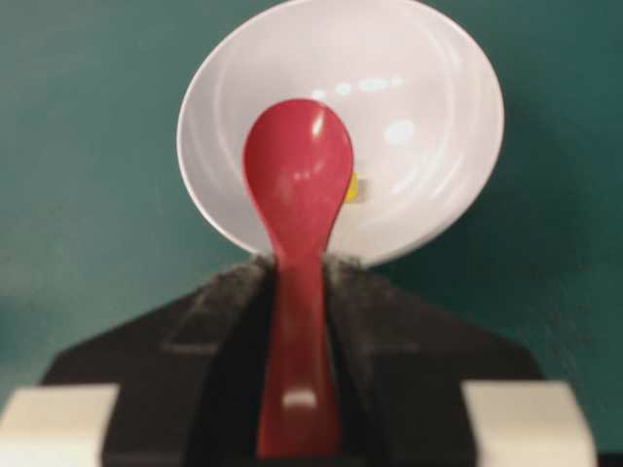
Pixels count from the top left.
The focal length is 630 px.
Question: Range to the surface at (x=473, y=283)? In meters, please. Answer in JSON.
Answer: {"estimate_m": 0.328}

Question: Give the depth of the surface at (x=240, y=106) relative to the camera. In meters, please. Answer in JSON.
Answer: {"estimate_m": 0.345}

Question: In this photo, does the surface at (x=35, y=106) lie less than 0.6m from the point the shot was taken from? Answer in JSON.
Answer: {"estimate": true}

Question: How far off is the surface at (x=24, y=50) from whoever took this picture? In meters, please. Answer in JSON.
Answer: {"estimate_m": 0.439}

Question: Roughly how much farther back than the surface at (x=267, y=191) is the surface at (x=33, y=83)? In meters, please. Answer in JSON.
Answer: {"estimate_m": 0.251}

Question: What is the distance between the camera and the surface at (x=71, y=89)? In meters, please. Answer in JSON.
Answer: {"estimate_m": 0.419}

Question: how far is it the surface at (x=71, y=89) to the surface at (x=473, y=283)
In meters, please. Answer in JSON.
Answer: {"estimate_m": 0.287}

